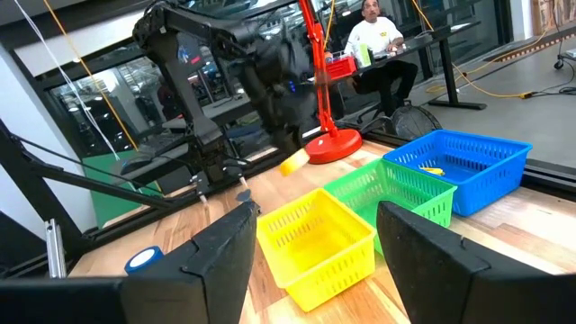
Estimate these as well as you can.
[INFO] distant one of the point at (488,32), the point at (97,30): The point at (488,32)
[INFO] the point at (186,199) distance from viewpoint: 0.74 m
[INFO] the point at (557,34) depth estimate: 3.28 m
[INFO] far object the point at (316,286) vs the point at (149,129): The point at (149,129)
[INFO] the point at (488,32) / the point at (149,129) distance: 4.36 m
